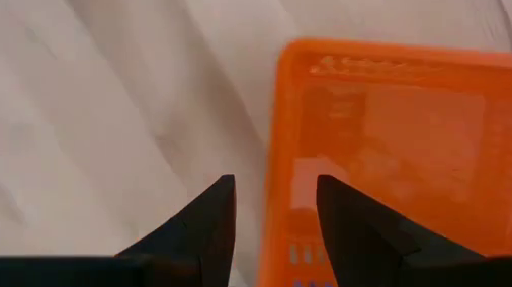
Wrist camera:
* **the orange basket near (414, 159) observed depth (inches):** 7
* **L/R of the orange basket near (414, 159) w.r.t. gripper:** right
